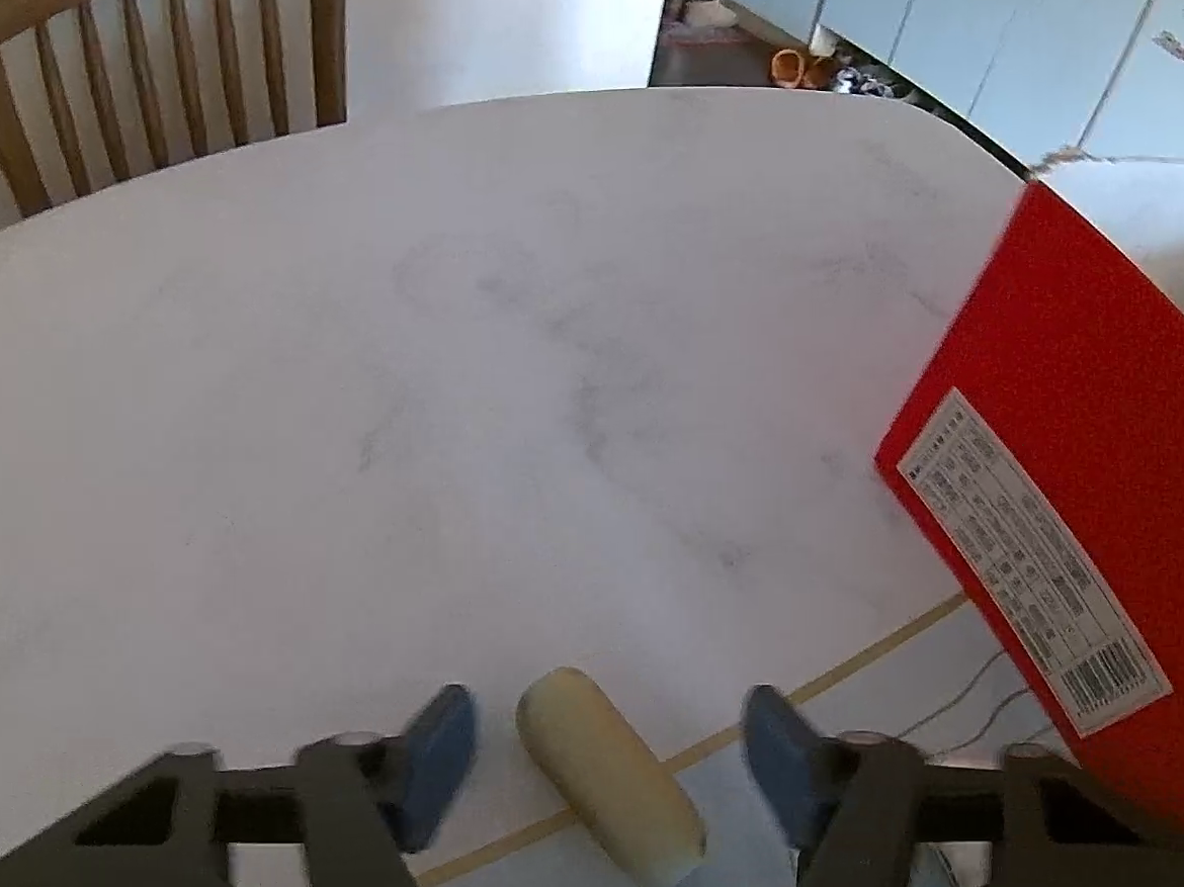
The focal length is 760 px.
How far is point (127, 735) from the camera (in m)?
0.155
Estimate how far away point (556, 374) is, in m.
0.232
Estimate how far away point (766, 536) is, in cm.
21.0
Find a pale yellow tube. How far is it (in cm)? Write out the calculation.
Pixel: (603, 767)
Endpoints: (573, 809), (648, 747)
Size in the image = sqrt((648 - 573)^2 + (809 - 747)^2) = 97 px
Actual size: about 2.0 cm
Depth = focal length * actual size / size in the image = 760 * 2.0 / 97 = 15.7 cm
